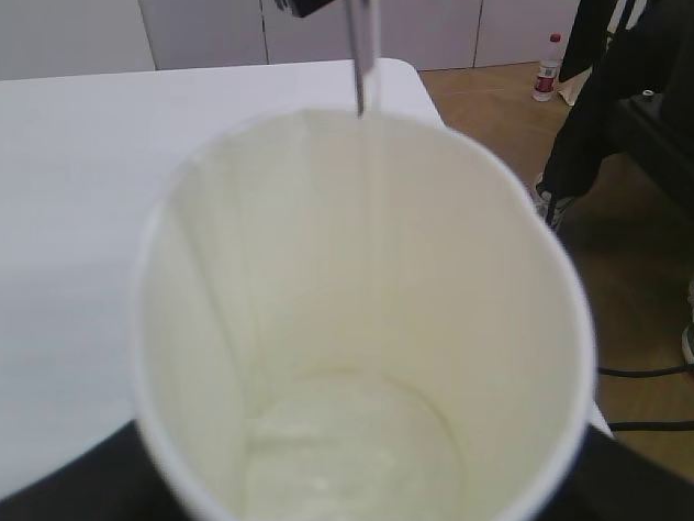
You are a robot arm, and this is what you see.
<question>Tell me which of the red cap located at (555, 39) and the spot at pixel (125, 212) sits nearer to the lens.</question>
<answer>The spot at pixel (125, 212).</answer>
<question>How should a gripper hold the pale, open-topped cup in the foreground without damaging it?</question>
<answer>Grip it gently from the sides and keep it steady so its walls don't get squashed.</answer>
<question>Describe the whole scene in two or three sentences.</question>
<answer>A pale, open-topped cup fills the foreground, seen from above, with a white tabletop behind it. Beyond the table is a brown floor with a bottle standing on it, along with dark cables and part of a person in dark trousers. Pale panels run along the back.</answer>
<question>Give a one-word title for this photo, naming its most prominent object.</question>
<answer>Cup</answer>
